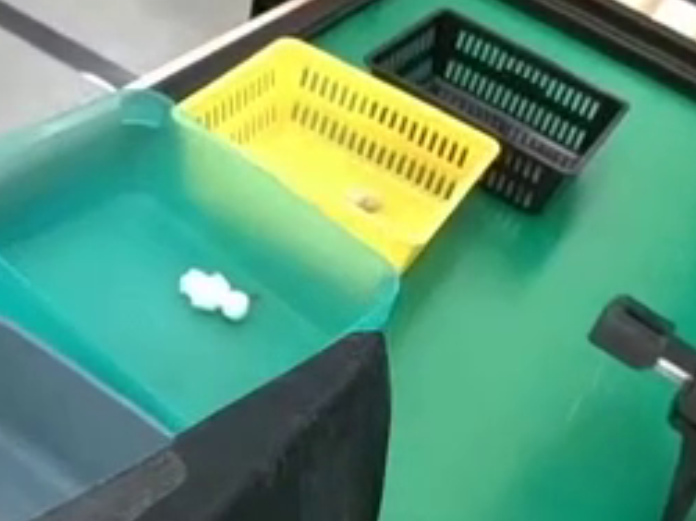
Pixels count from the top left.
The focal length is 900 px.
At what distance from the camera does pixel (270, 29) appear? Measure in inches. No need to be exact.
26
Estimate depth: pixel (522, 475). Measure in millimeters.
456
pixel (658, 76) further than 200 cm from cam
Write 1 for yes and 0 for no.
0
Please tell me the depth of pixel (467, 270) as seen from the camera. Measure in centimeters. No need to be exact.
55
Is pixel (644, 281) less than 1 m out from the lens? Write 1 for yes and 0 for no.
1
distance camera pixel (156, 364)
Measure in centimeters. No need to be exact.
46
